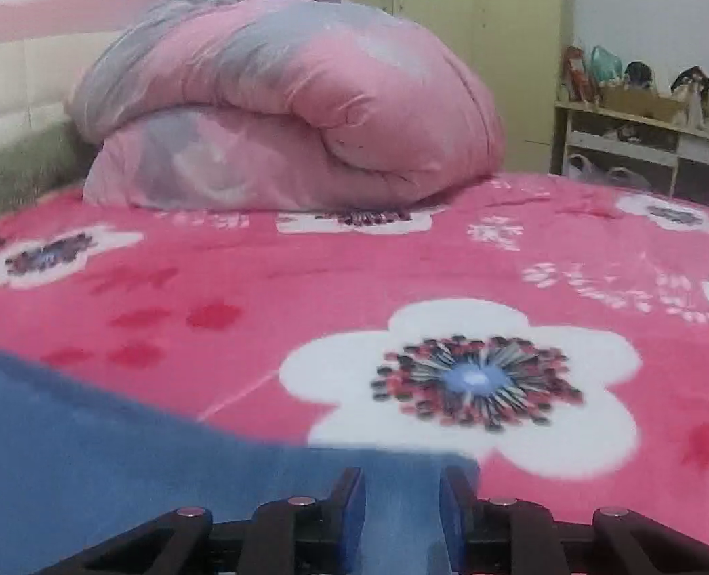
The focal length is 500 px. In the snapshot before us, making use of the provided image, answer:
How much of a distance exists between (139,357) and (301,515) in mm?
321

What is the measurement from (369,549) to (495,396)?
16.6cm

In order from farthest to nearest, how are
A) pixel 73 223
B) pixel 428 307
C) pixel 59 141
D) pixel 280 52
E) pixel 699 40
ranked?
pixel 699 40, pixel 59 141, pixel 73 223, pixel 280 52, pixel 428 307

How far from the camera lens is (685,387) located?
308mm

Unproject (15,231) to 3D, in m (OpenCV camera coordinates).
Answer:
(-0.594, -0.118, 0.739)

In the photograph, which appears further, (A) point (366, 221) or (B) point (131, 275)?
(A) point (366, 221)

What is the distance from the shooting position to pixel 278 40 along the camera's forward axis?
65.5cm

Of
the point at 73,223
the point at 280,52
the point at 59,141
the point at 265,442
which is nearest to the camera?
the point at 265,442

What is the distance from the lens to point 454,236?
611 millimetres

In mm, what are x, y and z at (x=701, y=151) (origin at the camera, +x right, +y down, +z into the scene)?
(1285, -572, 1549)

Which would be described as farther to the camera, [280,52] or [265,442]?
[280,52]

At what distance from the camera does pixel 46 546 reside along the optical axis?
0.568 feet

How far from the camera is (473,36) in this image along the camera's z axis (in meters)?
1.833

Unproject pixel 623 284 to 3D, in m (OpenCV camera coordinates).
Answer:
(0.276, -0.010, 0.473)

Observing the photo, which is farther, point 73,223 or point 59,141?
point 59,141

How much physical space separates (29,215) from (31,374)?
68.7 cm

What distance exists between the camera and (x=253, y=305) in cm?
44.7

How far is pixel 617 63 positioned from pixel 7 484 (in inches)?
90.34

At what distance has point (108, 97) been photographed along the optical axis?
0.814 m

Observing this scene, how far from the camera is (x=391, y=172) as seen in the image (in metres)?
0.689

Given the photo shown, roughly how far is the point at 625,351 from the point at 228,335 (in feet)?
1.042

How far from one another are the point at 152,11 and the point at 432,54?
58.3 cm

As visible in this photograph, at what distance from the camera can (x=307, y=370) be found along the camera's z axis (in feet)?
1.152
